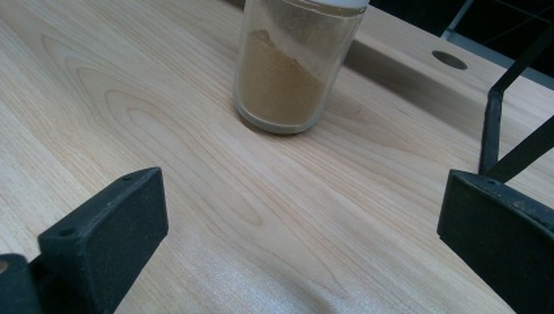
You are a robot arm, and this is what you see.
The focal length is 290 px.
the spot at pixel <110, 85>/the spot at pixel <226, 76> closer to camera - The spot at pixel <110, 85>
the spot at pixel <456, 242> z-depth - 7 centimetres
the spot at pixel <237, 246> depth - 10 centimetres
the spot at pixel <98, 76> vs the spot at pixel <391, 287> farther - The spot at pixel <98, 76>
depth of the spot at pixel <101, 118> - 12 centimetres
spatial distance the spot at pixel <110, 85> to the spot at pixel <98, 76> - 1 centimetre
